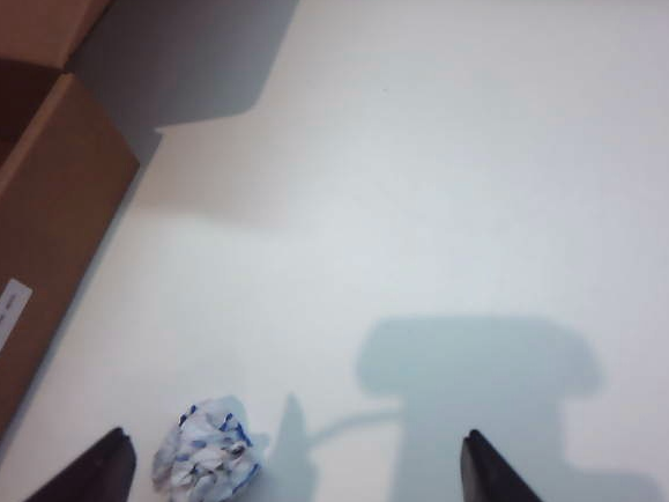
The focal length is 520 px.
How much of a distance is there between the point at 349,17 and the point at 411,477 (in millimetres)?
224

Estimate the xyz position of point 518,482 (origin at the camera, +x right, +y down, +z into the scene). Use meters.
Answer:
(0.029, 0.037, 0.083)

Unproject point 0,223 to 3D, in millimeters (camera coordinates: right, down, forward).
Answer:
(-113, -9, 182)

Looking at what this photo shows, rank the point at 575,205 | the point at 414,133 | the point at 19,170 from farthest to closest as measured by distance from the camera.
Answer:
1. the point at 414,133
2. the point at 575,205
3. the point at 19,170

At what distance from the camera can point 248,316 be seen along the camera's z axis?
21.4cm

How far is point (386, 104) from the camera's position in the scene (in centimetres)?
25.1

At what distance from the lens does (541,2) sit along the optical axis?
0.27 meters

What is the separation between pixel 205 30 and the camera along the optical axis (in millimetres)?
286

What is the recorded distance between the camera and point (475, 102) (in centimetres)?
24.6

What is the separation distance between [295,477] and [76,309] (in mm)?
115

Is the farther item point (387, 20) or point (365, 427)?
point (387, 20)

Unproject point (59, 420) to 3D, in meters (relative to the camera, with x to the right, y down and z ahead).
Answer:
(-0.105, 0.065, 0.206)

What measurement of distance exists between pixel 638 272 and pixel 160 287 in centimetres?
19.3

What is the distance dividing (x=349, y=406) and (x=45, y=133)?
148 millimetres

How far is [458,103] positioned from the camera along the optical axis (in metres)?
0.25

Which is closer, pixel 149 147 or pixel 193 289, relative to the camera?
pixel 193 289

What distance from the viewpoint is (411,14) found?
274 millimetres

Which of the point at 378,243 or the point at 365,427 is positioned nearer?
the point at 365,427

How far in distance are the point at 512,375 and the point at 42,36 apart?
0.730ft

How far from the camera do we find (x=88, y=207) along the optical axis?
0.22 m

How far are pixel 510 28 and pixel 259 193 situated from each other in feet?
0.50

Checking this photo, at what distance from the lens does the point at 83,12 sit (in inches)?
8.25

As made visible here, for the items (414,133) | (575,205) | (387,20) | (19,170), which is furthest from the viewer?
(387,20)
